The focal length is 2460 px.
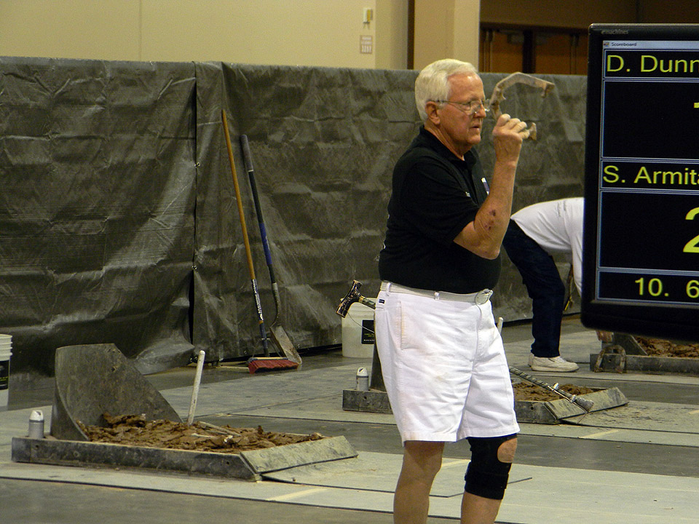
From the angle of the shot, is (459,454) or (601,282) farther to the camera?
(459,454)

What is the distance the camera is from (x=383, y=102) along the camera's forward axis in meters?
23.8

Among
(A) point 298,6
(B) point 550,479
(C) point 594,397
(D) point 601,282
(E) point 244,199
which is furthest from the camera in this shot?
(A) point 298,6

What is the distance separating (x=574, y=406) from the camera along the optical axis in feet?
52.6

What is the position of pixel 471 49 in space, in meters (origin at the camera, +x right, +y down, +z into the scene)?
(1.84, -3.21, 37.12)

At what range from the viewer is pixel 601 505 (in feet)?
36.7

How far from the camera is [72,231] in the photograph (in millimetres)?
18281

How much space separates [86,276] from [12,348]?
123 centimetres

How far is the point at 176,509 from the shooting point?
1080cm

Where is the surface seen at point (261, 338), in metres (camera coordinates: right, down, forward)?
(-0.78, 0.67, 21.56)

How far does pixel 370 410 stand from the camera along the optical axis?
53.6ft

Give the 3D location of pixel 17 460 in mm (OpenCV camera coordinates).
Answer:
(-1729, 1032, 12805)

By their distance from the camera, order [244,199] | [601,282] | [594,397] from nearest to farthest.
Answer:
[601,282], [594,397], [244,199]

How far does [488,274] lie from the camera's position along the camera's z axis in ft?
28.4

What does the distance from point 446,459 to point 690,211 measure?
8.99 m

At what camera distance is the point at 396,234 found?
8.72 metres

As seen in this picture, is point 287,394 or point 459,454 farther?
point 287,394

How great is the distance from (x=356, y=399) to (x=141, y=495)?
5209 mm

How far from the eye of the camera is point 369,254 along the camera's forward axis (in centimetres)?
2367

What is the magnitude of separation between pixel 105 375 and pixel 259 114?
8037 mm

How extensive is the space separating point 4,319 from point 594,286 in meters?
13.2

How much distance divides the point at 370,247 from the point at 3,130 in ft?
22.9

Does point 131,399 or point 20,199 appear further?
point 20,199
